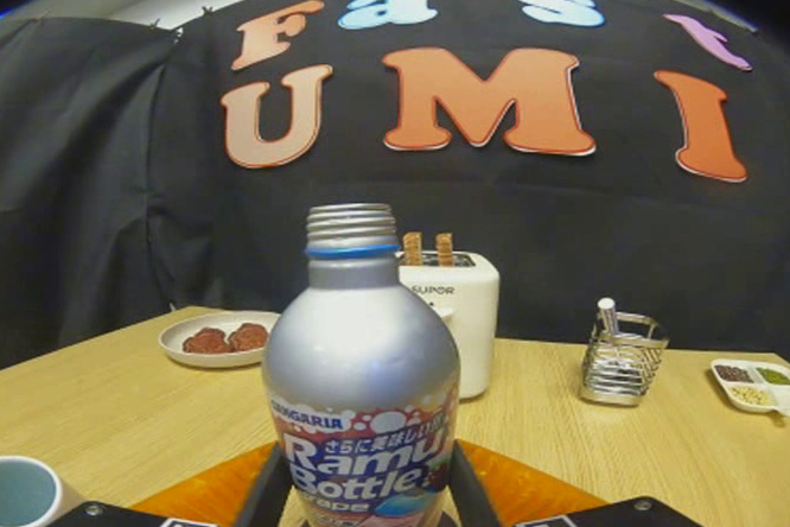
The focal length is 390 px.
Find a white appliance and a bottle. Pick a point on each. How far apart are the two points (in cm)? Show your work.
White appliance: at (460, 313), depth: about 36.6 cm
Bottle: at (362, 394), depth: about 10.2 cm
Difference across the image: about 10.1 cm
Depth difference = 36.6 - 10.2 = 26.4 cm
Total distance = sqrt(difference across the image^2 + depth difference^2) = sqrt(10.1^2 + 26.4^2) = 28.3 cm
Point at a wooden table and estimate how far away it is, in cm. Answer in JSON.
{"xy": [632, 456], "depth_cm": 26.2}
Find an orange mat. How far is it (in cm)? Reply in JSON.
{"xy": [537, 489], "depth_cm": 10.2}
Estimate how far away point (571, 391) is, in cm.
39.3
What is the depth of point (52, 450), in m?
0.269
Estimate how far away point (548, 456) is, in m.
0.290
